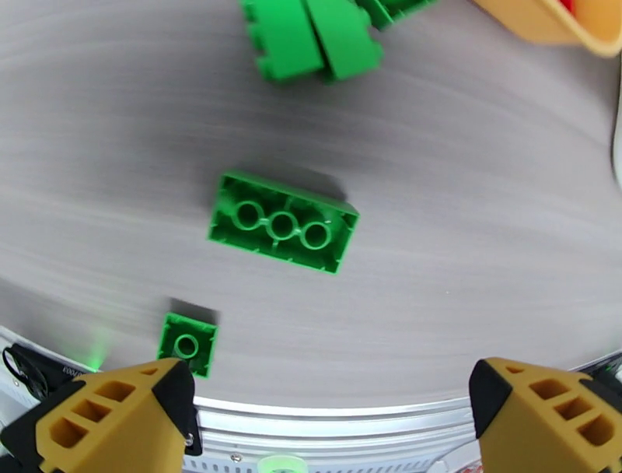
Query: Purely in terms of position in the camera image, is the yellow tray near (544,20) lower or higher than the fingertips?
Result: In the camera image, the yellow tray near (544,20) appears higher than the fingertips.
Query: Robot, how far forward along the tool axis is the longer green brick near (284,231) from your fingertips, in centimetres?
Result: Something like 7 cm.
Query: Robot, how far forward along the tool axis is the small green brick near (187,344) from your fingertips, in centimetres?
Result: Something like 6 cm.
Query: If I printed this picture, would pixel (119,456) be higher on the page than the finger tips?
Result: No.
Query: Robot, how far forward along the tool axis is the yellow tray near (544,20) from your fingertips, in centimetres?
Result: Something like 7 cm.
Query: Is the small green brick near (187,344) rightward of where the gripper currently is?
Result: No.
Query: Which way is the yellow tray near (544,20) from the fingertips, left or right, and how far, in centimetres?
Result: Something like 10 cm right.
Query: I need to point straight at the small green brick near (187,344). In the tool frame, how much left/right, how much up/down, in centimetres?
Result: It's 8 cm left and 5 cm down.
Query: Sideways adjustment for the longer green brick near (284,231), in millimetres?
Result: About 19 mm left.
